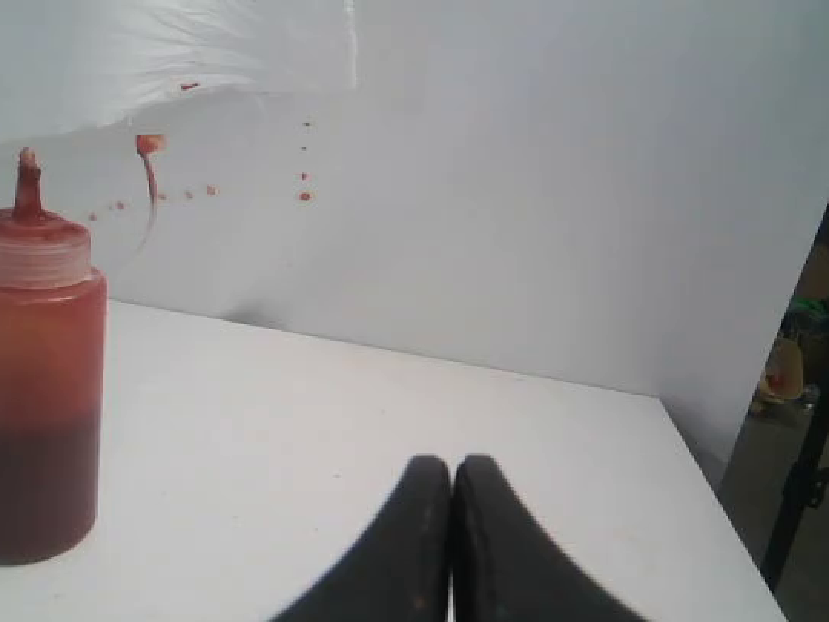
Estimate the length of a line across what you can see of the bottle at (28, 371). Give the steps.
Physical size ≈ 21.2 cm
Opposite edges: (28, 149), (28, 562)
Size in pixels = 562 - 149 = 413 px
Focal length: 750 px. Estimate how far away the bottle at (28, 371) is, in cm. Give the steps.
Distance = focal length · physical size / size in pixels = 750 · 21.2 / 413 = 38.5 cm
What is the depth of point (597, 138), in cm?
64.8
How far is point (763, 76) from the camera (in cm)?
61.6
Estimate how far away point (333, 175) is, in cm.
67.7
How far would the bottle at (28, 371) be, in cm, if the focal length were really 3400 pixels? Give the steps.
Distance = focal length · physical size / size in pixels = 3400 · 21.2 / 413 = 174.5 cm
